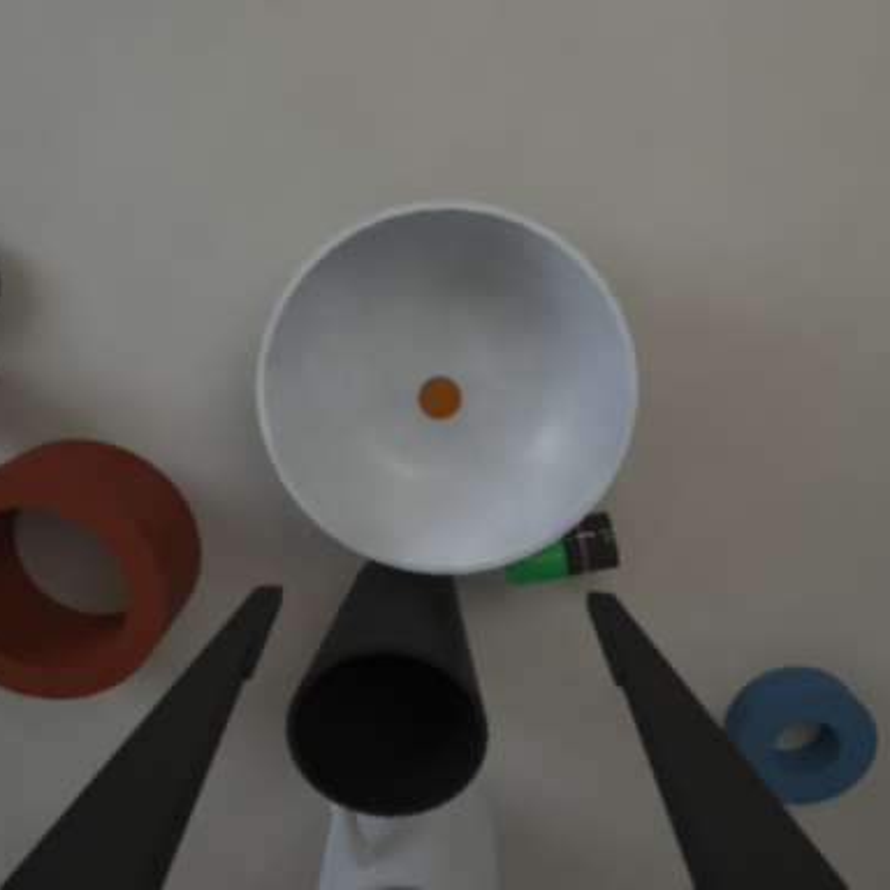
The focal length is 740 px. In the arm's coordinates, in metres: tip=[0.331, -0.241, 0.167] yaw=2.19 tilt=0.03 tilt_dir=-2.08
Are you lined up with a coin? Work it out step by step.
Coin: pixel (439, 397)
Going straight down, the gripper lands at: (442, 414)
Error right in the image ≈ -0.002 m
Error up in the image ≈ 0.008 m
Image right, in the arm's axes = (cos(yaw), sin(yaw)) = (cos(2.19), sin(2.19)) = (-0.580, 0.814)
Image up, in the arm's axes = (-sin(yaw), cos(yaw)) = (-0.814, -0.580)
Move = error right × image right + error up × image up = -0.002 × (-0.580, 0.814) + 0.008 × (-0.814, -0.580) = (-0.005, -0.006) m
Goal = tip + move = (0.331, -0.241) + (-0.005, -0.006) = (0.326, -0.247) m
Length of the move = √((-0.005)² + (-0.006)²) = 0.008 m
Lined up (within 0.02 m)? 0.008 < 0.02, so yes
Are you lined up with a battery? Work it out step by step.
Battery: pixel (571, 552)
Going straight down, the gripper lands at: (442, 414)
Error right in the image ≈ 0.059 m
Error up in the image ≈ -0.057 m
Image right, in the arm's axes = (cos(yaw), sin(yaw)) = (cos(2.19), sin(2.19)) = (-0.580, 0.814)
Image up, in the arm's axes = (-sin(yaw), cos(yaw)) = (-0.814, -0.580)
Move = error right × image right + error up × image up = 0.059 × (-0.580, 0.814) + (-0.057) × (-0.814, -0.580) = (0.012, 0.081) m
Goal = tip + move = (0.331, -0.241) + (0.012, 0.081) = (0.343, -0.160) m
Length of the move = √(0.012² + 0.081²) = 0.082 m
Lined up (within 0.02 m)? 0.082 ≥ 0.02, so no
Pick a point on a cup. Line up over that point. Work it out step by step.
Cup: pixel (388, 703)
Going straight down, the gripper lands at: (442, 414)
Error right in the image ≈ -0.021 m
Error up in the image ≈ -0.120 m
Image right, in the arm's axes = (cos(yaw), sin(yaw)) = (cos(2.19), sin(2.19)) = (-0.580, 0.814)
Image up, in the arm's axes = (-sin(yaw), cos(yaw)) = (-0.814, -0.580)
Move = error right × image right + error up × image up = -0.021 × (-0.580, 0.814) + (-0.120) × (-0.814, -0.580) = (0.110, 0.053) m
Goal = tip + move = (0.331, -0.241) + (0.110, 0.053) = (0.441, -0.188) m
Length of the move = √(0.110² + 0.053²) = 0.122 m
Lined up before the move (within 0.02 m)? 0.122 ≥ 0.02, so no
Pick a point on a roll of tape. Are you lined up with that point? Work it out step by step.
Roll of tape: pixel (15, 610)
Going straight down, the gripper lands at: (442, 414)
Error right in the image ≈ -0.198 m
Error up in the image ≈ -0.096 m
Image right, in the arm's axes = (cos(yaw), sin(yaw)) = (cos(2.19), sin(2.19)) = (-0.580, 0.814)
Image up, in the arm's axes = (-sin(yaw), cos(yaw)) = (-0.814, -0.580)
Move = error right × image right + error up × image up = -0.198 × (-0.580, 0.814) + (-0.096) × (-0.814, -0.580) = (0.193, -0.105) m
Goal = tip + move = (0.331, -0.241) + (0.193, -0.105) = (0.524, -0.346) m
Length of the move = √(0.193² + (-0.105)²) = 0.220 m
Lined up (within 0.02 m)? 0.220 ≥ 0.02, so no
